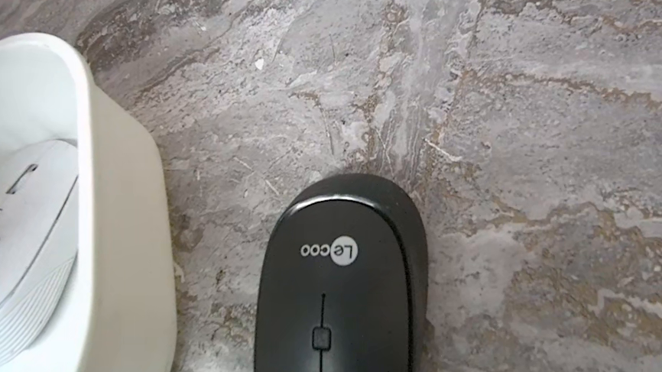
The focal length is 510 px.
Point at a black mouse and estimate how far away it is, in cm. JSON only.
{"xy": [338, 333], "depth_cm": 16.9}
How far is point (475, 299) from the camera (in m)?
0.187
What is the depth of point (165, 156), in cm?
25.5
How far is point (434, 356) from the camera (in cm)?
18.4
